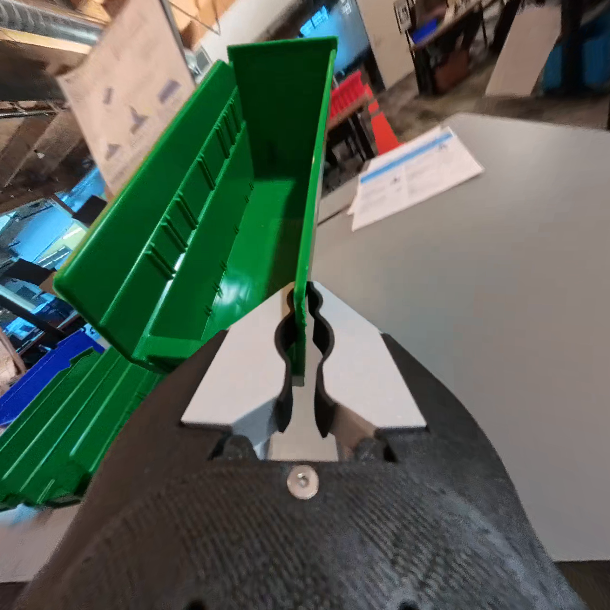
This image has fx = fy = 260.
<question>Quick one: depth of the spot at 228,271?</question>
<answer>around 23.8 centimetres</answer>
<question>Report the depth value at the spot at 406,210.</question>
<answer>around 43.6 centimetres</answer>
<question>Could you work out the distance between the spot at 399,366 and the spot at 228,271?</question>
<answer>around 19.4 centimetres</answer>
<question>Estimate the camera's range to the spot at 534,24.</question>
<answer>around 163.4 centimetres</answer>
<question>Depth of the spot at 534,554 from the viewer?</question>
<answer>around 4.4 centimetres</answer>
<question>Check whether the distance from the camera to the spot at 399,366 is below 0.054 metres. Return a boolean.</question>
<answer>false</answer>
